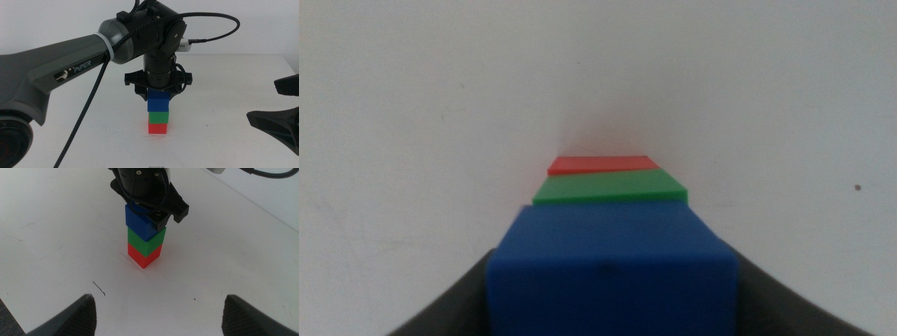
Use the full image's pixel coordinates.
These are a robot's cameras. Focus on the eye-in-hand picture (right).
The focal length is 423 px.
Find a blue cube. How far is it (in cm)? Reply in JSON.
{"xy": [611, 271], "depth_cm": 9.3}
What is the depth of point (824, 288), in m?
0.25
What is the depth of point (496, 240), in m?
0.24
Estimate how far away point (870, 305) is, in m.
0.25
